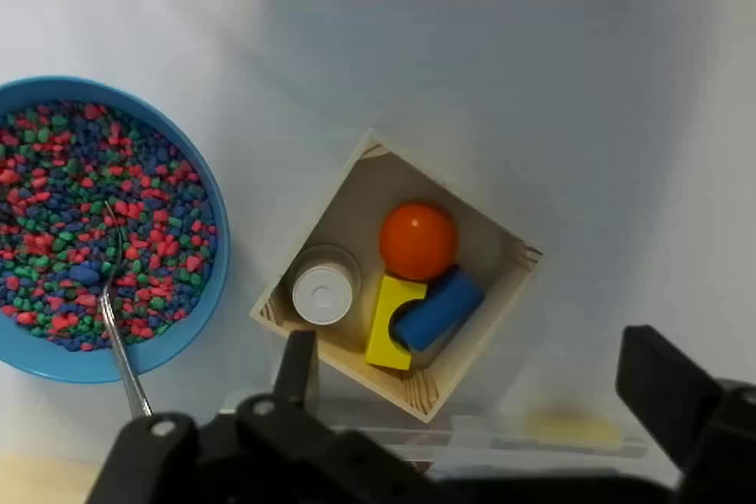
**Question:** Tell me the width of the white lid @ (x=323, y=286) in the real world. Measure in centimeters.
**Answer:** 3.8 centimeters wide.

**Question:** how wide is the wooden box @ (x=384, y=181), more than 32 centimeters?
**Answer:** no

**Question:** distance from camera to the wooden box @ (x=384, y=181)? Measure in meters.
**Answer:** About 0.375 meters from the camera.

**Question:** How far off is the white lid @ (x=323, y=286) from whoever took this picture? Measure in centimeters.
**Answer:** It's roughly 36.1 centimeters from the lens.

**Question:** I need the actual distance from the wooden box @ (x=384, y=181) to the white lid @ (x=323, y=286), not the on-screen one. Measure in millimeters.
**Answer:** My estimate is 82 millimeters.

